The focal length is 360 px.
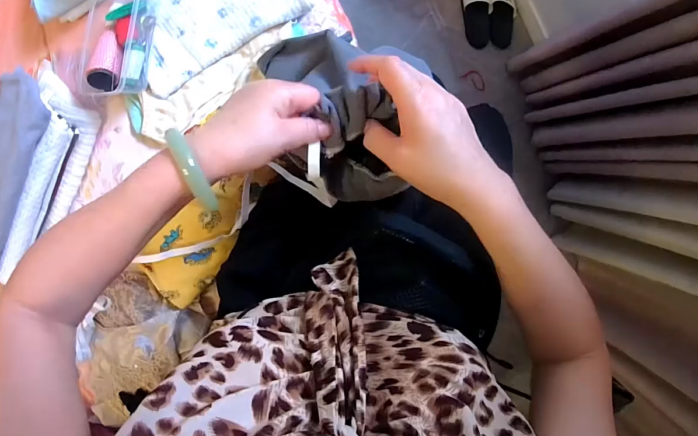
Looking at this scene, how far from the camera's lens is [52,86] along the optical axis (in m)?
0.410

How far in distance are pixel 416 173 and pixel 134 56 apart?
0.404 meters

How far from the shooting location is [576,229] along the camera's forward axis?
3.557ft

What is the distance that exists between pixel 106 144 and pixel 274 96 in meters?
0.373

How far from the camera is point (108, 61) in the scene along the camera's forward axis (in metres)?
0.369

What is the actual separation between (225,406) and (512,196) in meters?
0.261

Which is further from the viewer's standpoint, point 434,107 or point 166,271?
point 166,271

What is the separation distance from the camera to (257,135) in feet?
0.833

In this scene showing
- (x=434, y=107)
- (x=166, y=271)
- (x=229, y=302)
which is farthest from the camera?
(x=166, y=271)

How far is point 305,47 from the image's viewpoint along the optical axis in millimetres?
414

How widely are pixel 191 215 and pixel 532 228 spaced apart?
1.391 feet

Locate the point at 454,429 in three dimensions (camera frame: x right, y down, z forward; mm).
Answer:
(76, 144, 208)

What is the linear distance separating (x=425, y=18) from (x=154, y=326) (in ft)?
3.588

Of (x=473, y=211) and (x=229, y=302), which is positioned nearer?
(x=473, y=211)

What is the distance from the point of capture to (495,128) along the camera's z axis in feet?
1.861

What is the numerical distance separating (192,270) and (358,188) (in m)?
0.277

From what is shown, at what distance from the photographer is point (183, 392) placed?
20.8cm

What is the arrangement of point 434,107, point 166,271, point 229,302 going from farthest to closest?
point 166,271, point 229,302, point 434,107

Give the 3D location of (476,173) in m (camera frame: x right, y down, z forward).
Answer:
(0.098, -0.033, 0.261)

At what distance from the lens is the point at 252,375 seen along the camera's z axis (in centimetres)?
23.4

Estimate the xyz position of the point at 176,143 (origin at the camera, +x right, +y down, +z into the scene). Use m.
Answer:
(-0.124, -0.054, 0.234)

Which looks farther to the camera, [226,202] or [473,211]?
[226,202]

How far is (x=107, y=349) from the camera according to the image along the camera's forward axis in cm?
46.1
